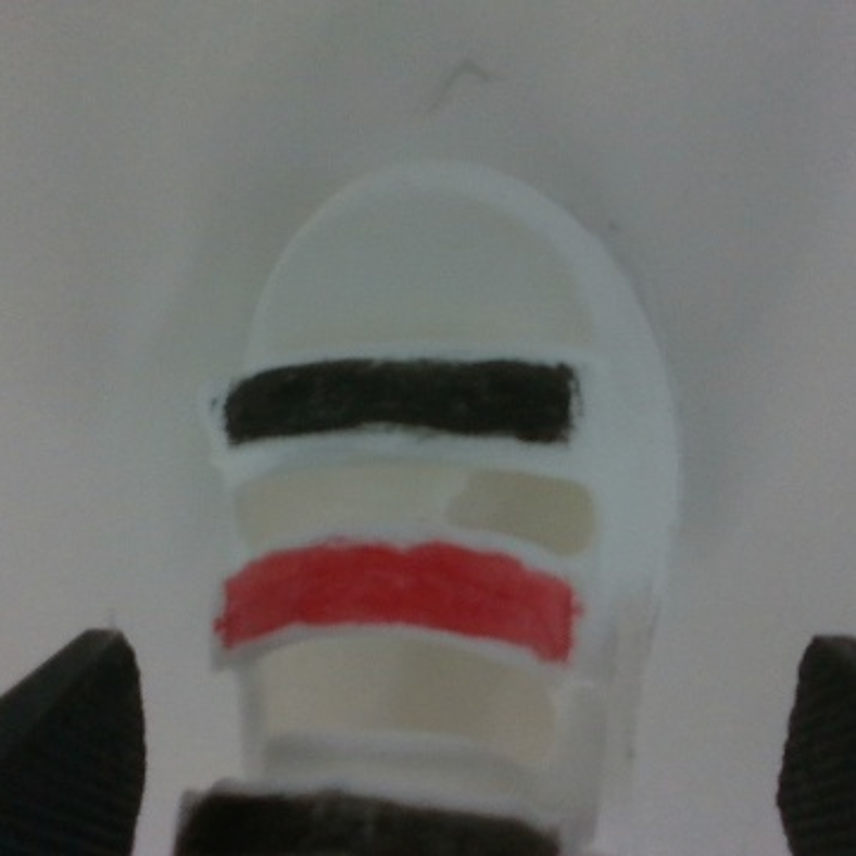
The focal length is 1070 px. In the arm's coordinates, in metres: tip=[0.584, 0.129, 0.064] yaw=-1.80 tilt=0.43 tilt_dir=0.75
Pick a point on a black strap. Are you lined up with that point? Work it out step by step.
Black strap: at (400, 398)
Where the gripper would land: (467, 706)
Error right in the picture ≈ -0.013 m
Error up in the picture ≈ 0.033 m
Picture right, in the arm's axes = (cos(yaw), sin(yaw)) = (cos(-1.80), sin(-1.80)) = (-0.227, -0.974)
Picture up, in the arm's axes = (-sin(yaw), cos(yaw)) = (0.974, -0.227)
Move = error right * picture right + error up * picture up = -0.013 * (-0.227, -0.974) + 0.033 * (0.974, -0.227) = (0.035, 0.005) m
Goal = tip + move = (0.584, 0.129) + (0.035, 0.005) = (0.619, 0.134) m
Distance to move = sqrt(0.035^2 + 0.005^2) = 0.035 m
Lined up (within 0.02 m)? 0.035 >= 0.02, so no
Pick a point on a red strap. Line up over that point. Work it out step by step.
Red strap: at (400, 593)
Where the gripper would land: (467, 706)
Error right in the picture ≈ -0.009 m
Error up in the picture ≈ 0.011 m
Picture right, in the arm's axes = (cos(yaw), sin(yaw)) = (cos(-1.80), sin(-1.80)) = (-0.227, -0.974)
Picture up, in the arm's axes = (-sin(yaw), cos(yaw)) = (0.974, -0.227)
Move = error right * picture right + error up * picture up = -0.009 * (-0.227, -0.974) + 0.011 * (0.974, -0.227) = (0.013, 0.006) m
Goal = tip + move = (0.584, 0.129) + (0.013, 0.006) = (0.597, 0.135) m
Distance to move = sqrt(0.013^2 + 0.006^2) = 0.014 m
Already lined up (within 0.02 m)? 0.014 < 0.02, so yes
